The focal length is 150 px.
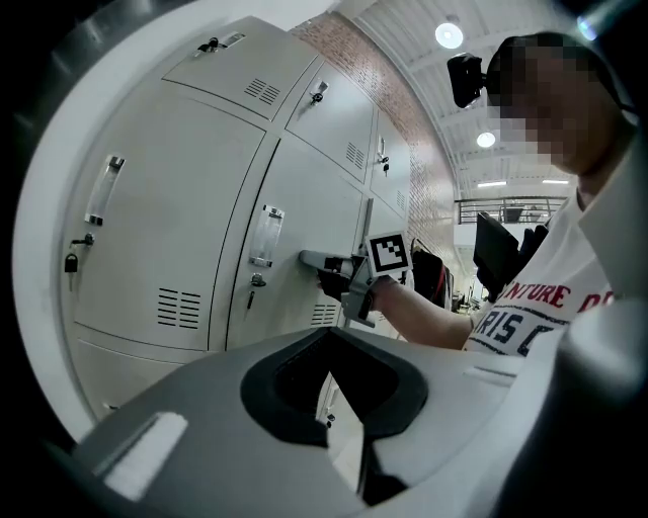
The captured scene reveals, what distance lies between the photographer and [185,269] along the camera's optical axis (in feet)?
0.598

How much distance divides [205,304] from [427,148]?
11.710ft

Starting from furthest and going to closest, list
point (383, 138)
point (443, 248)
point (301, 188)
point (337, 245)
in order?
1. point (443, 248)
2. point (383, 138)
3. point (337, 245)
4. point (301, 188)

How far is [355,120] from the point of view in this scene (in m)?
0.390

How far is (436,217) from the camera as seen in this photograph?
2.345 metres

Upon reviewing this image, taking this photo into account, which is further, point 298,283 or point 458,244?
point 458,244

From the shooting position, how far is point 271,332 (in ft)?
0.895

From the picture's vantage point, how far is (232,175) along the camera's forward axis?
8.42 inches

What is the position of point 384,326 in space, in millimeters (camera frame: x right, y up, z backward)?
(222, -258, -520)

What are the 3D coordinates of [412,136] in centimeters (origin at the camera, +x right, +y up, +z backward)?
(129.6, 179.2, -171.6)

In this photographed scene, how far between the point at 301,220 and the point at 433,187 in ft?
9.911

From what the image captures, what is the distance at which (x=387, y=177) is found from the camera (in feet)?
1.641

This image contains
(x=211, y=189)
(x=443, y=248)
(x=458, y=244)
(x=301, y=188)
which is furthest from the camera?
(x=458, y=244)

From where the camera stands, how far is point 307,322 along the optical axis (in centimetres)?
32.3

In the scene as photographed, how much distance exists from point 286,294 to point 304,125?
37.8 cm

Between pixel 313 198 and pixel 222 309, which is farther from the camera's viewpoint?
pixel 313 198

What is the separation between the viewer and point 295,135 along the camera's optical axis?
0.276 metres

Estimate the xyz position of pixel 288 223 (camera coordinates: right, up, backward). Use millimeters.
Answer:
(-70, 66, -285)

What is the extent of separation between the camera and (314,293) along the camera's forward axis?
1.085 ft

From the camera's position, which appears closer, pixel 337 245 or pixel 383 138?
pixel 337 245

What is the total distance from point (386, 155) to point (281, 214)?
0.497 metres

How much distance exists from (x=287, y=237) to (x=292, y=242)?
0.015 m

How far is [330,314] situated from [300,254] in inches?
6.76
